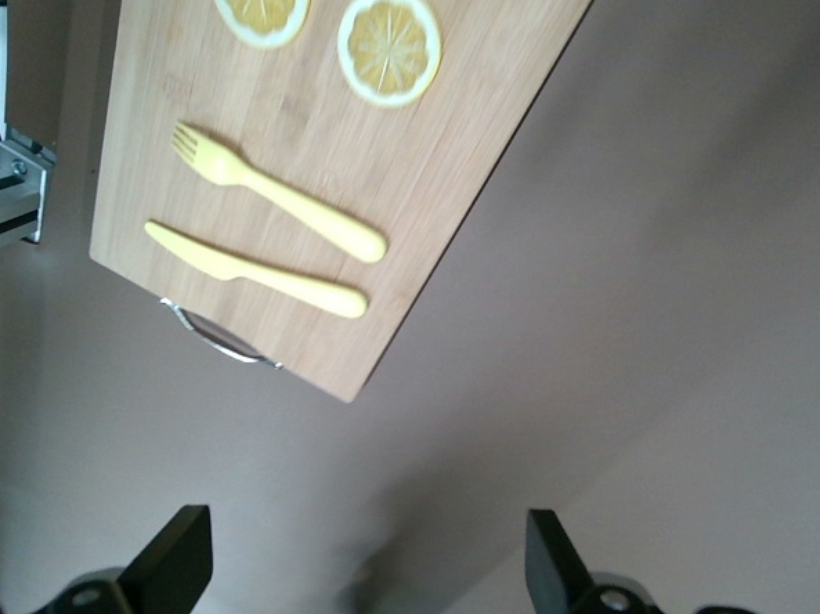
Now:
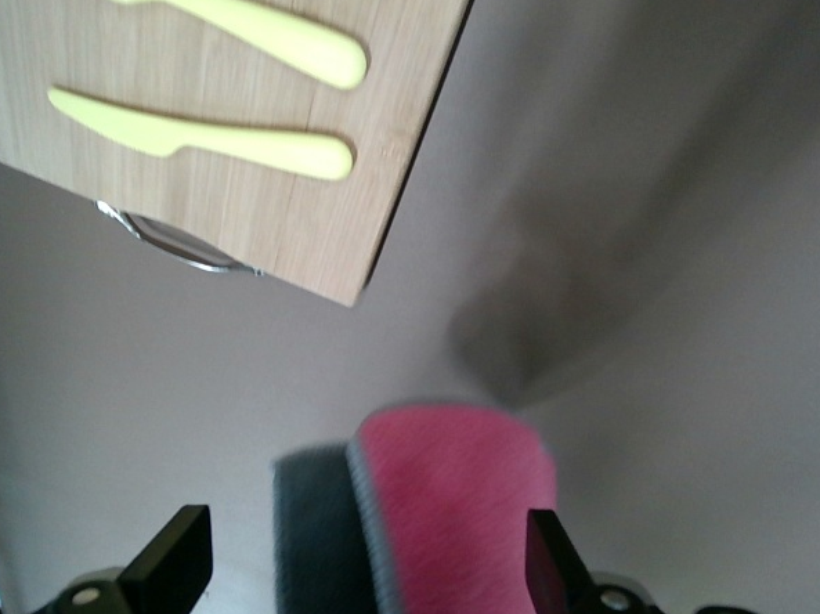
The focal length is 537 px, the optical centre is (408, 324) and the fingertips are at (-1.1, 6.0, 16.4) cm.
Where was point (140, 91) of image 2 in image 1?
[215, 235]
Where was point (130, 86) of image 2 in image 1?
[208, 230]
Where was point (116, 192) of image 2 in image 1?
[180, 295]
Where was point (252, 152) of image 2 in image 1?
[291, 289]
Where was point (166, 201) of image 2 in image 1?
[218, 308]
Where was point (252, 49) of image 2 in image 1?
[304, 225]
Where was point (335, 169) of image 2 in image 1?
[352, 310]
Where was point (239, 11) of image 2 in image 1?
[300, 202]
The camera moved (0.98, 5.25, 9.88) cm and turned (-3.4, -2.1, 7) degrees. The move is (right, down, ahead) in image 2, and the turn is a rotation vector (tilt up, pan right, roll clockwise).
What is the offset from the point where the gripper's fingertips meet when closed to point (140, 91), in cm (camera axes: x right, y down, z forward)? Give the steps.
Match in image 1: (215, 235)
Lens distortion: small
Without the rotation = (215, 235) rotated by (3.4, 2.1, -7) degrees = (224, 226)
Parallax in y = 226 - 91 = 135 px
Pixels from centre = 226 - 324 = -98 px
Depth = (focal length * move down - pixels from centre * move ahead) / parallax = (537 * 5.25 - (-98) * 9.88) / 135 = (2819.25 - (-968.24)) / 135 = 3787.49 / 135 = 28.1 cm
Right of the camera ~ -14.2 cm
Down from the camera ~ -12.3 cm
Offset = (right, down, depth) - fingertips = (-14.2, -12.3, 28.1) - (-1.1, 6.0, 16.4) = (-13.1, -18.3, 11.7) cm
Between the fingers? no
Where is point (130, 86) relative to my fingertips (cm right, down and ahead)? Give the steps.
Match in image 1: (208, 230)
Lens distortion: small
Without the rotation = (208, 230) rotated by (3.4, 2.1, -7) degrees = (216, 222)
Parallax in y = 222 - 86 = 136 px
Pixels from centre = 222 - 324 = -102 px
Depth = (focal length * move down - pixels from centre * move ahead) / parallax = (537 * 5.25 - (-102) * 9.88) / 136 = (2819.25 - (-1007.76)) / 136 = 3827.01 / 136 = 28.1 cm
Right of the camera ~ -14.7 cm
Down from the camera ~ -12.7 cm
Offset = (right, down, depth) - fingertips = (-14.7, -12.7, 28.1) - (-1.1, 6.0, 16.4) = (-13.6, -18.7, 11.7) cm
Between the fingers? no
